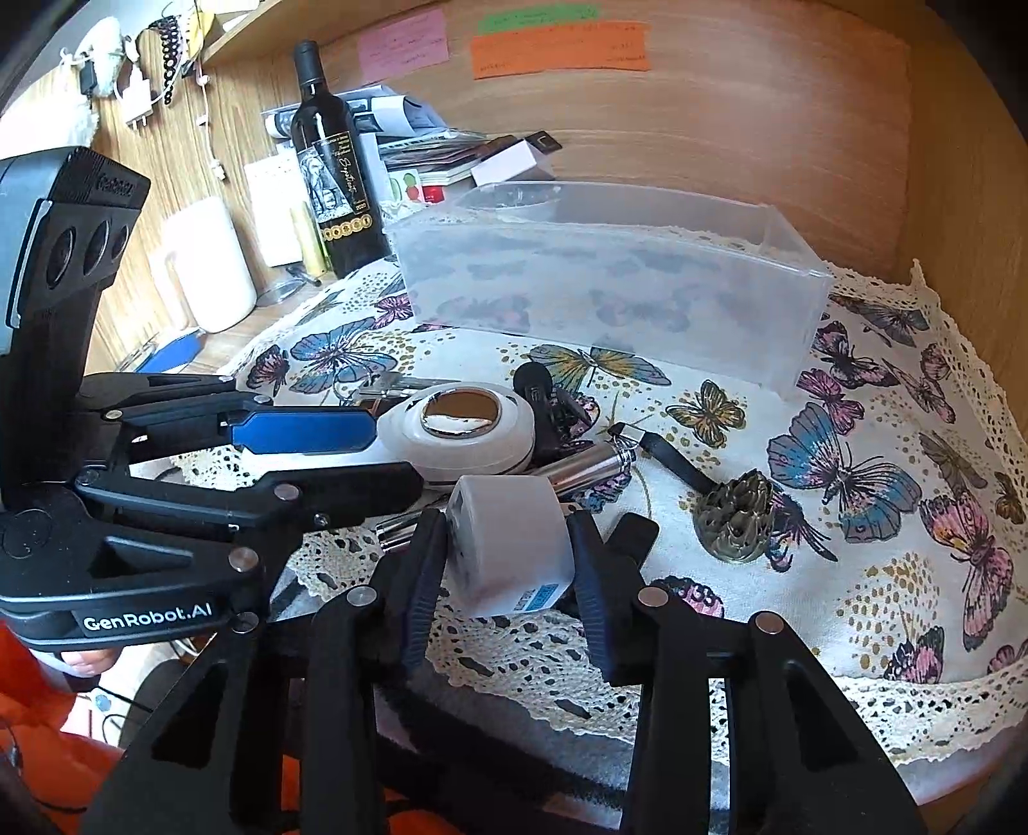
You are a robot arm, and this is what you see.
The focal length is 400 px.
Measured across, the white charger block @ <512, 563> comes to 0.033 meters.
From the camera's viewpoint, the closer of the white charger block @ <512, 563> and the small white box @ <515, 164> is the white charger block.
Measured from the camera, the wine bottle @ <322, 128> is 0.279 meters away.
